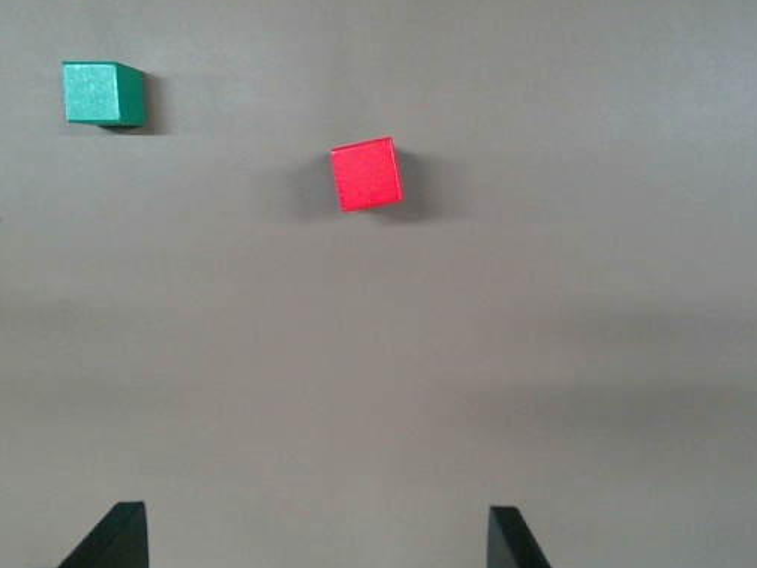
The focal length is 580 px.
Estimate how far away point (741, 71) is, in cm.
49.6
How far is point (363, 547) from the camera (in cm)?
63.3
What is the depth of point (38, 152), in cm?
55.8
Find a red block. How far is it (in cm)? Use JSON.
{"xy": [366, 165], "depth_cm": 45.8}
